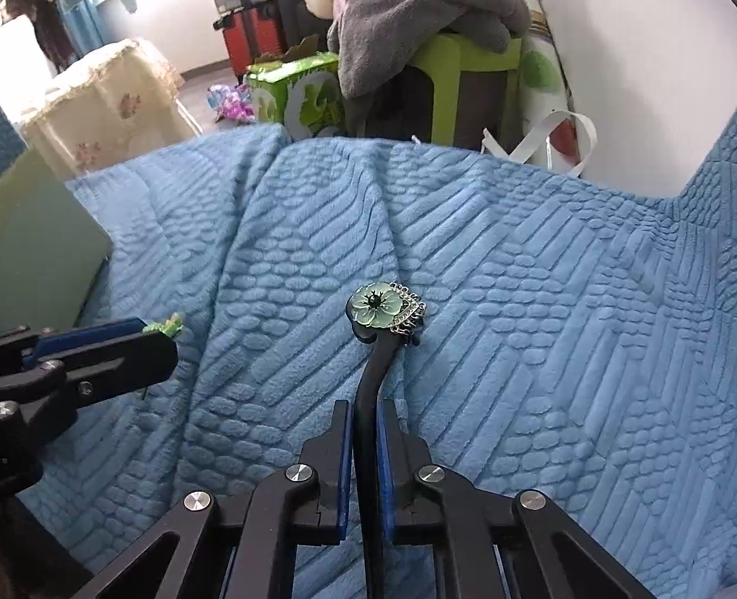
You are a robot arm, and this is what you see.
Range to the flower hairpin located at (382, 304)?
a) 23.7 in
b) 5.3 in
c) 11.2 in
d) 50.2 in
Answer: b
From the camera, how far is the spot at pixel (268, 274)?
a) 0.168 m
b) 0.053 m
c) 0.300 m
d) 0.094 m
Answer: a
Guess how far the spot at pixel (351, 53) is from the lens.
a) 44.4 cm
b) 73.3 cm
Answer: a
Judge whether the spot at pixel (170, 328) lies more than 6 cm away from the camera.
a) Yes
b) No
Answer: a
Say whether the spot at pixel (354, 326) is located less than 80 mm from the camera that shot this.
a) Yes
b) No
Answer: b
